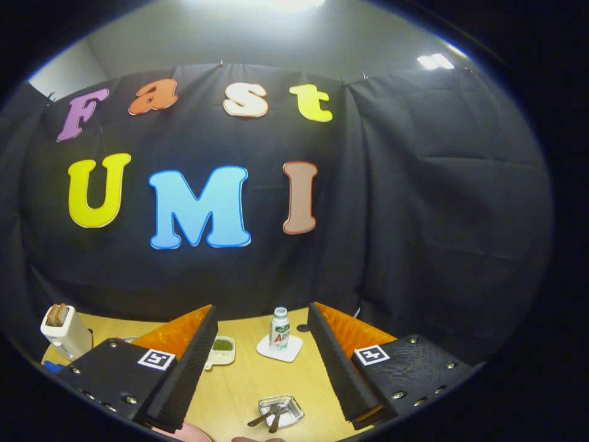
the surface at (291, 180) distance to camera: 71cm
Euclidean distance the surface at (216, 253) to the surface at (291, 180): 39cm
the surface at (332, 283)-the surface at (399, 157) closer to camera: the surface at (399, 157)
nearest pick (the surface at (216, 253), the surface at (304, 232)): the surface at (216, 253)
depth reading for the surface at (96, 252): 42cm
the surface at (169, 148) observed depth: 51cm
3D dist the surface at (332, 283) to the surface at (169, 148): 87cm
